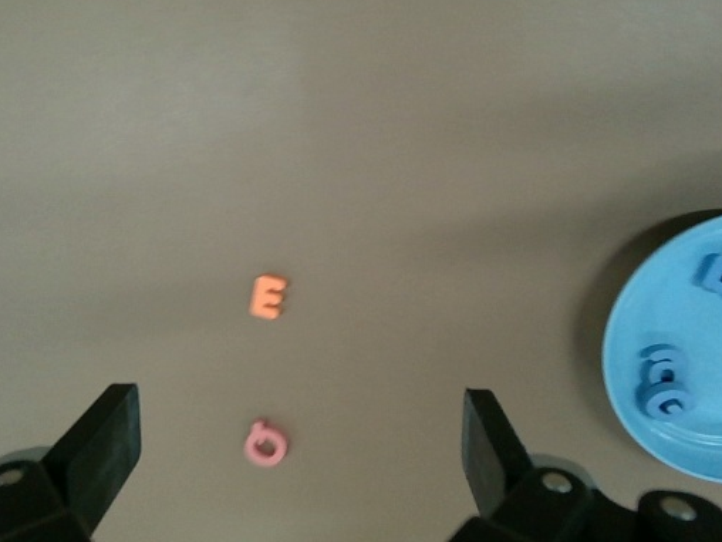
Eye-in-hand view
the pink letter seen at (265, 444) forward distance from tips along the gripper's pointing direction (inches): 10.5
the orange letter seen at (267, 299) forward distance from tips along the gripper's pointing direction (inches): 9.7
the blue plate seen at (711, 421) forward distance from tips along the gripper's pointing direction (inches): 8.9
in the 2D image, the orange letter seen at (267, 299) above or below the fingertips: above
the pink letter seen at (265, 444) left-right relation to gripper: left
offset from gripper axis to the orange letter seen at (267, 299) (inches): 1.7 left and 1.1 down
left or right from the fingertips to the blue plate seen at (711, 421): right
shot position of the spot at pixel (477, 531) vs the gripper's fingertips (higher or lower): lower
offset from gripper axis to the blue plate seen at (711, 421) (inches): 11.2 right and 4.5 down
